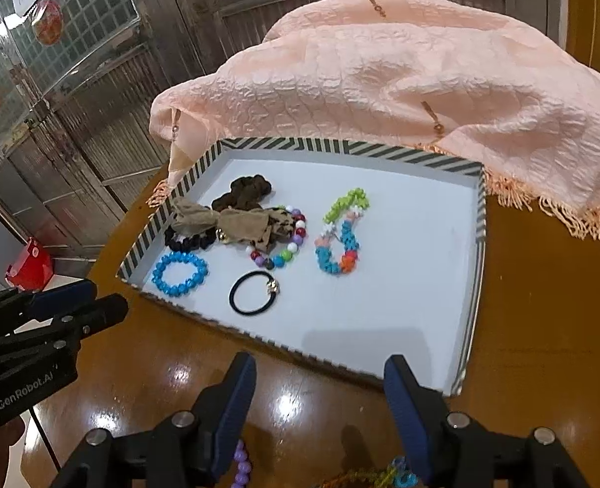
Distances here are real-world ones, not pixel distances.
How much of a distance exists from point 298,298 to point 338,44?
1.223 ft

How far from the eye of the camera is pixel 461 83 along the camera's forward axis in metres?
0.270

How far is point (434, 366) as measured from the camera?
18.9 cm

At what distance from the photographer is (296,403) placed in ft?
0.654

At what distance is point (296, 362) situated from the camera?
0.720ft

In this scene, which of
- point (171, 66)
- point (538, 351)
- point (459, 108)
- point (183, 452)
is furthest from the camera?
point (171, 66)

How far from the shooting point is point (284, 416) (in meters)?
0.194

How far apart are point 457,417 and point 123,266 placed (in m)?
0.324

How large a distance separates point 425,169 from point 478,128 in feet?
0.301

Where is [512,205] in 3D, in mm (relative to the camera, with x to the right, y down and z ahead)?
(224, -48, 266)

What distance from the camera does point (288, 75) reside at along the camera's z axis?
0.333 m

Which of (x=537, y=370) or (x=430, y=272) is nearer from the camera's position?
(x=537, y=370)

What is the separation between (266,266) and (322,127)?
214mm

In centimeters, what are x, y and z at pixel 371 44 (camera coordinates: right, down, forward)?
(9.6, -29.4, 36.7)

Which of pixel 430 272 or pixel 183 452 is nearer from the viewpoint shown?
pixel 183 452

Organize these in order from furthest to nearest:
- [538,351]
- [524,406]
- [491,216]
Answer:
[491,216] > [538,351] > [524,406]

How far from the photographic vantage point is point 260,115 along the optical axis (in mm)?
386

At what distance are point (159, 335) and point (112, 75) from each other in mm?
873

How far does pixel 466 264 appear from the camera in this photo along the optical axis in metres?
0.233

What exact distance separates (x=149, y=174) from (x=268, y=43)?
30.73 inches

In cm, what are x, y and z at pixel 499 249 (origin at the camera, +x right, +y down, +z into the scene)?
(18.3, 0.0, 23.8)

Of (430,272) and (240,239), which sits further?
(240,239)

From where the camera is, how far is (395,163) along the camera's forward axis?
309 mm
